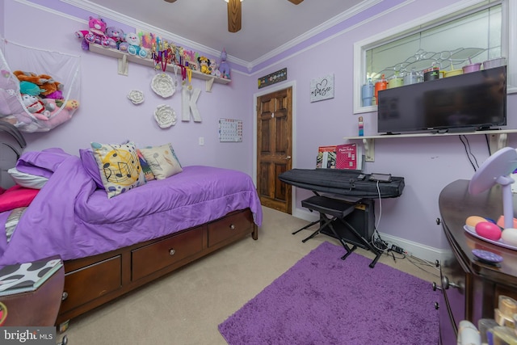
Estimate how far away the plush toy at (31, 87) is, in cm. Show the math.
Endpoints: (19, 86), (43, 91)
True size ≈ 21.6 cm
Size in pixels = √((43 − 19)² + (91 − 86)²) = 25 px
Focal length ≈ 200 px
Depth = focal length × true size / size in pixels = 200 × 21.6 / 25 = 172.8 cm
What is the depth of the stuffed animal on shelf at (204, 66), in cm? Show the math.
Endpoints: (203, 55), (207, 74)
True size ≈ 27.9 cm
Size in pixels = √((207 − 203)² + (74 − 55)²) = 19 px
Depth = focal length × true size / size in pixels = 200 × 27.9 / 19 = 293.7 cm
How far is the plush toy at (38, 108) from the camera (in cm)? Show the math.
Endpoints: (21, 94), (55, 109)
True size ≈ 33.7 cm
Size in pixels = √((55 − 21)² + (109 − 94)²) = 37 px
Depth = focal length × true size / size in pixels = 200 × 33.7 / 37 = 182.2 cm
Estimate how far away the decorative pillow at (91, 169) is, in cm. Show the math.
Endpoints: (84, 149), (100, 188)
True size ≈ 31.3 cm
Size in pixels = √((100 − 84)² + (188 − 149)²) = 42 px
Depth = focal length × true size / size in pixels = 200 × 31.3 / 42 = 149.0 cm
